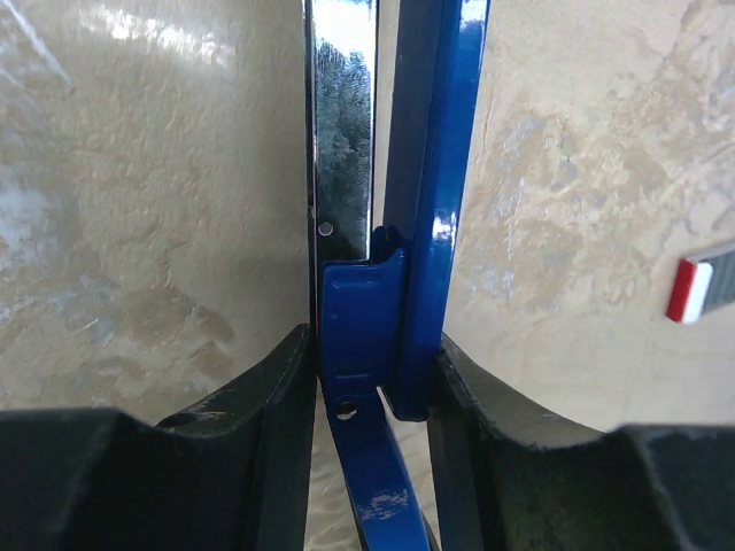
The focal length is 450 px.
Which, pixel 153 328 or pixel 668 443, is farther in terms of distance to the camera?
pixel 153 328

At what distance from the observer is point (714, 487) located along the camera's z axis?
0.031m

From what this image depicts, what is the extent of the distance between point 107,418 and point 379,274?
7.4 centimetres

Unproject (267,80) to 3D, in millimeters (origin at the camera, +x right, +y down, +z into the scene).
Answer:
(-30, -56, 124)

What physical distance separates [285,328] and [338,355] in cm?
4.7

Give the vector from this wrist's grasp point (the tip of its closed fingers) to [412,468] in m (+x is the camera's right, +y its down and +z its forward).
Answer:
(0.018, 0.069, 0.061)

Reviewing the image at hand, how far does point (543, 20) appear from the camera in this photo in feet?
0.519

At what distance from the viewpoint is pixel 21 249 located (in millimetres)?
111

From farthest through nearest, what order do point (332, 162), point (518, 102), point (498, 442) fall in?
point (518, 102) > point (332, 162) > point (498, 442)

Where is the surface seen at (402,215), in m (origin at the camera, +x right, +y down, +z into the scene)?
(0.006, -0.016, 0.107)

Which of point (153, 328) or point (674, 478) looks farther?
point (153, 328)

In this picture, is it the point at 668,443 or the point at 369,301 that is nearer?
the point at 668,443

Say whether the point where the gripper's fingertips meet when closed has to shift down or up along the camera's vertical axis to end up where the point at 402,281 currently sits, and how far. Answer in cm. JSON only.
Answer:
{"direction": "up", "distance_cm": 1.8}

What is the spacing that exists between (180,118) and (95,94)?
1.9cm

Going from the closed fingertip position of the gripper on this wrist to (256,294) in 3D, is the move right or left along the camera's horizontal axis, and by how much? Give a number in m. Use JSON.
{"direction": "left", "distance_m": 0.037}

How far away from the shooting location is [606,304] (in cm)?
23.7

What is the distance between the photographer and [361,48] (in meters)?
0.091

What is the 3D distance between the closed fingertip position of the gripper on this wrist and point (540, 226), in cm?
9.4

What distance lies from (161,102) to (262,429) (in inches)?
3.51

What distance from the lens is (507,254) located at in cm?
19.0

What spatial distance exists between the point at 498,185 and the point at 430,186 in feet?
0.289

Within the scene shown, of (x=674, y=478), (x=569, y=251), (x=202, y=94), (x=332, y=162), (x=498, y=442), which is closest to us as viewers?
(x=674, y=478)

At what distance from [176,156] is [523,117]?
12.3 centimetres

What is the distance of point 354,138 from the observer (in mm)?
96

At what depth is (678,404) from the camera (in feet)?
1.059

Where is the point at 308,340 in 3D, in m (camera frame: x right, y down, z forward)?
(-0.019, 0.016, 0.127)

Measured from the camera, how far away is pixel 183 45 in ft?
0.368
